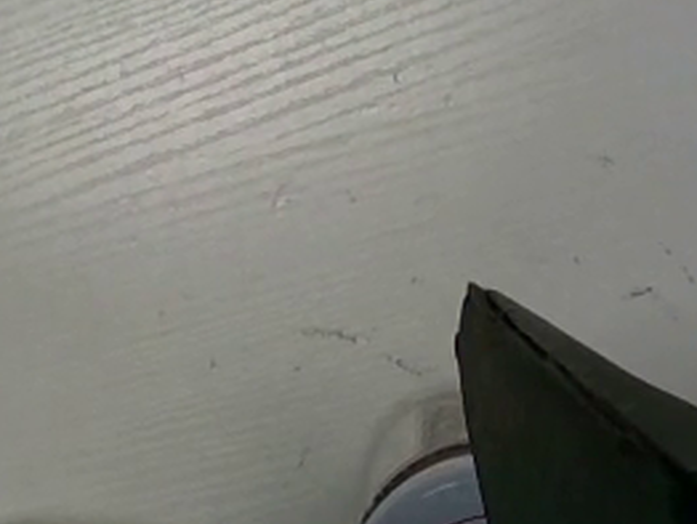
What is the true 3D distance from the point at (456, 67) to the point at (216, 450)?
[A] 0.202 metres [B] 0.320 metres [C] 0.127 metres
C

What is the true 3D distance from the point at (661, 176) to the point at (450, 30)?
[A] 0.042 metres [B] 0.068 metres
B

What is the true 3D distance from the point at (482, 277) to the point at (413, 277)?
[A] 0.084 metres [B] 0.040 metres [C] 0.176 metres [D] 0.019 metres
D

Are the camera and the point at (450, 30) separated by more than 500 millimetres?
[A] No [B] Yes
A

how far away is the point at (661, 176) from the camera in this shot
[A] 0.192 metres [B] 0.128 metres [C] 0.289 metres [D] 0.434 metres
C

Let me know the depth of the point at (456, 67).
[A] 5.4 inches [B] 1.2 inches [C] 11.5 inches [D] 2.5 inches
C

